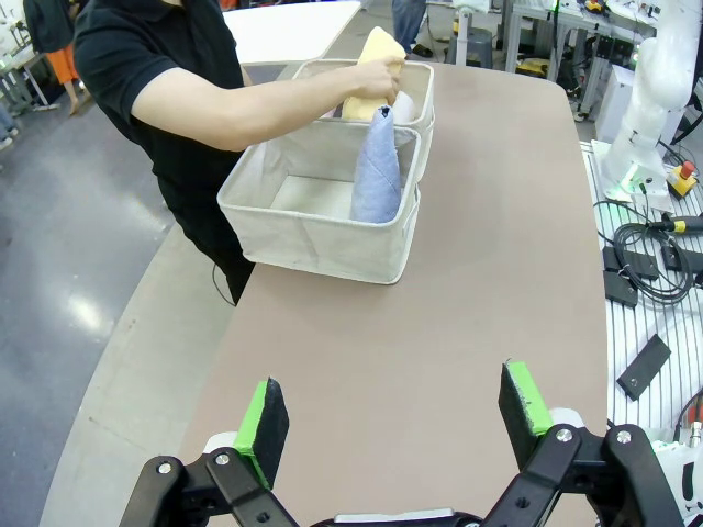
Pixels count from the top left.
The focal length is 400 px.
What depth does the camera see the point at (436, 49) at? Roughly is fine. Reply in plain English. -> It's 9 ft away.
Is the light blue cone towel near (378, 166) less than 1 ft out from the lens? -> No.
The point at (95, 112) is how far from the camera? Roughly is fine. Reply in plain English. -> Around 10 ft.
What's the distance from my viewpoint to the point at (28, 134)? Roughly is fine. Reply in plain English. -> 10 ft or so.
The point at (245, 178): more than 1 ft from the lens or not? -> Yes.
